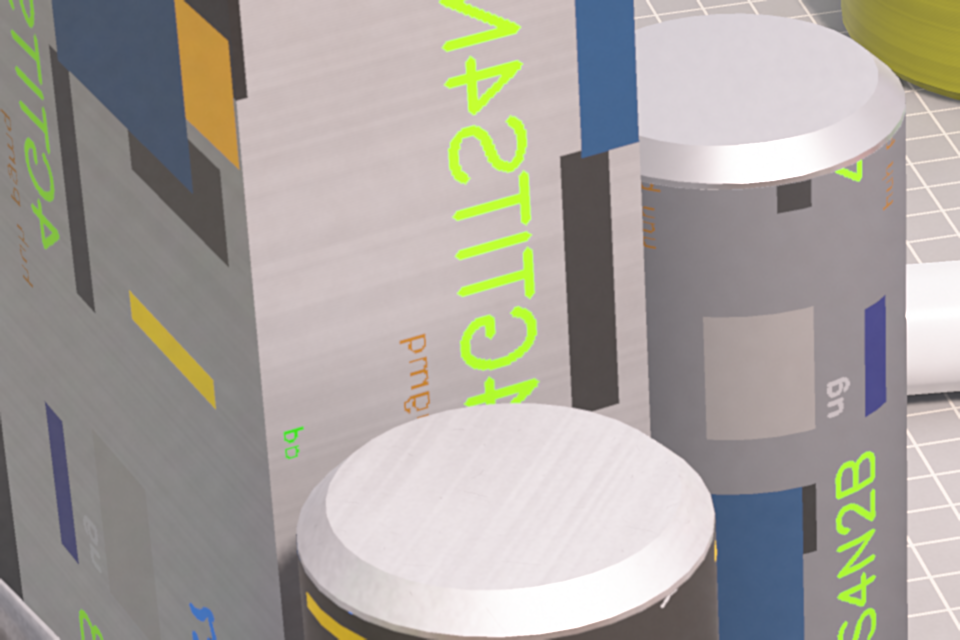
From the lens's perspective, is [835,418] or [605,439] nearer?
[605,439]

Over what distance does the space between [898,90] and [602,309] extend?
0.08m

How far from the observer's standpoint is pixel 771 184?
2.025 feet

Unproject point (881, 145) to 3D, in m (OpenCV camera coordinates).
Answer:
(0.059, -0.026, 0.627)

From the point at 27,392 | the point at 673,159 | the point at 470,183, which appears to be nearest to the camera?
the point at 470,183

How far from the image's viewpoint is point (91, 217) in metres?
0.61

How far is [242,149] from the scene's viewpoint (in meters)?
0.54

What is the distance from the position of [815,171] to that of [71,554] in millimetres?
134

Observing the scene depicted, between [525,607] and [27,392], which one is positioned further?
[27,392]

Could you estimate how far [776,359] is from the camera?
0.63 m

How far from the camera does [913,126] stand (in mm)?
916

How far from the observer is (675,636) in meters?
0.53

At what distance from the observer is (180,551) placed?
2.003ft

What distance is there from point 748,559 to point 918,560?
0.408 ft

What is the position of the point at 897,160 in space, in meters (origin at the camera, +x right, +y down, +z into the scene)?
(0.062, -0.024, 0.633)

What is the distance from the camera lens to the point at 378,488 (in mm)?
540

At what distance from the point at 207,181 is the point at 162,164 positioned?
1.7cm

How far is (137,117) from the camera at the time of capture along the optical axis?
22.69 inches

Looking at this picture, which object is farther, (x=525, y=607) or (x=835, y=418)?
(x=835, y=418)

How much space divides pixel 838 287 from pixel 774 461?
0.03 m

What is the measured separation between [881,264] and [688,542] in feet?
0.38

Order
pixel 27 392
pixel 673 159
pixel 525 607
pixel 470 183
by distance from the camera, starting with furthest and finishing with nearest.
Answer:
pixel 27 392, pixel 673 159, pixel 470 183, pixel 525 607

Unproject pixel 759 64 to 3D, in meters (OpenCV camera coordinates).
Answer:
(0.042, -0.038, 0.641)
